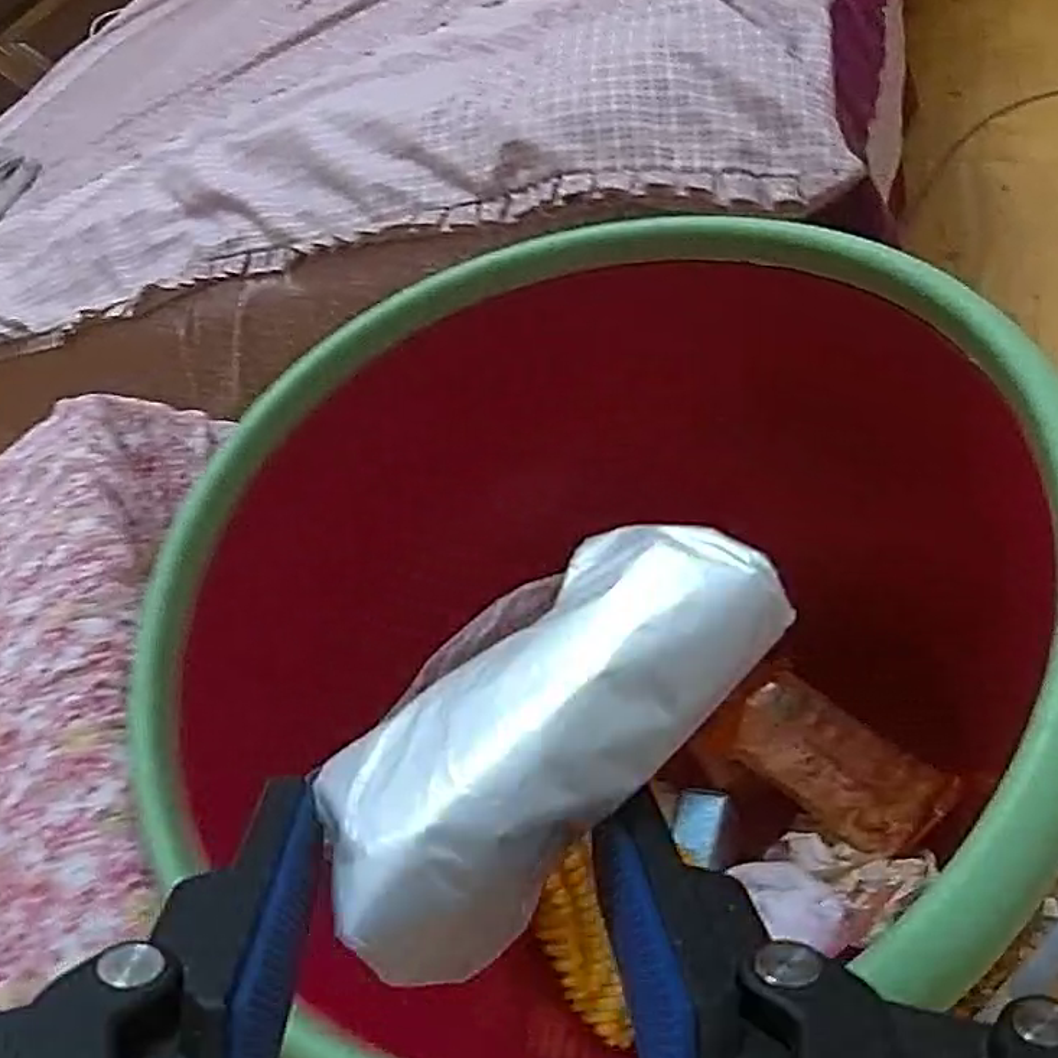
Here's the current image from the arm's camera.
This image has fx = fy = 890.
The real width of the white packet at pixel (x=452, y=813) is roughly 1.1 in.
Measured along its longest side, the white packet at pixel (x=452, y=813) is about 2.7 in.
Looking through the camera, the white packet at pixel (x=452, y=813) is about 4.0 in away.
